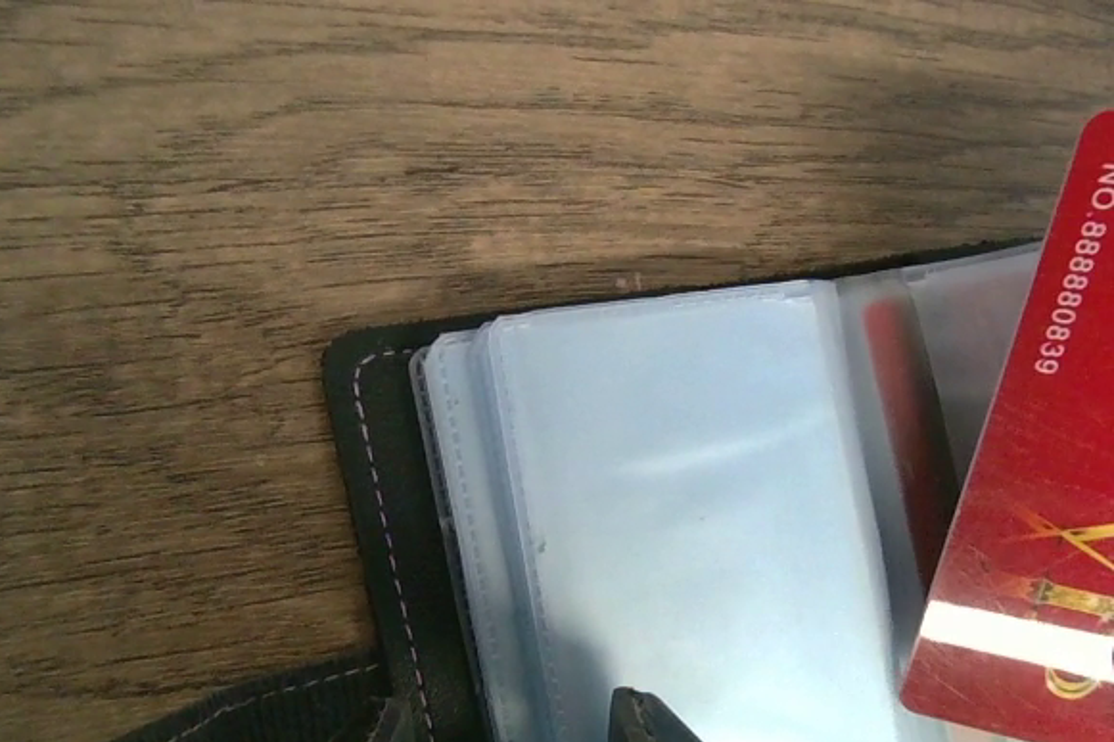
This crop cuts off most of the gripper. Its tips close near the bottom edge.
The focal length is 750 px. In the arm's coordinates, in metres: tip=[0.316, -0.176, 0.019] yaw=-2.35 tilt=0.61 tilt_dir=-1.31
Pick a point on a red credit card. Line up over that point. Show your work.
Red credit card: at (1013, 652)
Where the gripper would land: (511, 739)
Error right in the picture ≈ 0.069 m
Error up in the picture ≈ 0.009 m
Picture right, in the arm's axes = (cos(yaw), sin(yaw)) = (cos(-2.35), sin(-2.35)) = (-0.703, -0.711)
Picture up, in the arm's axes = (-sin(yaw), cos(yaw)) = (0.711, -0.703)
Move = error right × picture right + error up × picture up = 0.069 × (-0.703, -0.711) + 0.009 × (0.711, -0.703) = (-0.042, -0.055) m
New position = tip + move = (0.316, -0.176) + (-0.042, -0.055) = (0.274, -0.231) m
Distance to move = √((-0.042)² + (-0.055)²) = 0.069 m
Already lined up (within 0.02 m)? 0.069 ≥ 0.02, so no
